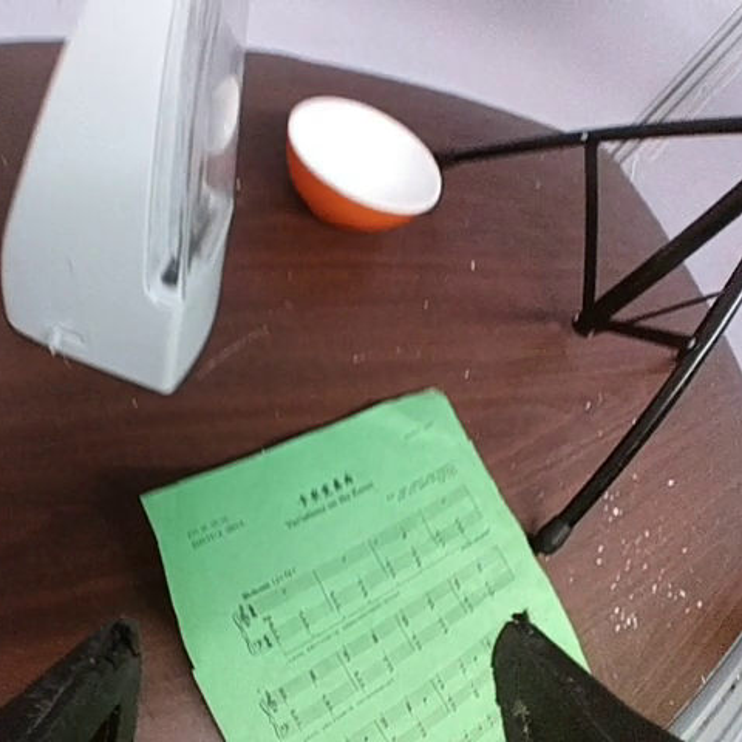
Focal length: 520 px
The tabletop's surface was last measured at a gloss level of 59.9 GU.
Input: Robot, how far forward along the tool axis is the spot at (651, 334) from your fingertips? Give it in millimetres. Number only.
Output: 229
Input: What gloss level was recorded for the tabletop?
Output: 59.9 GU
Input: Need to align with the spot at (121, 203): what's my horizontal and vertical correction? Give it in millimetres.
Output: left 73, up 74
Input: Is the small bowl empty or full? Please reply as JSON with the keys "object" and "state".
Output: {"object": "bowl", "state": "empty"}
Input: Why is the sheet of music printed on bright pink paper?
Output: It's not pink; the paper is green.
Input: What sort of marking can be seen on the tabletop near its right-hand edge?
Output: There is a scatter of small pale specks on the dark brown surface.
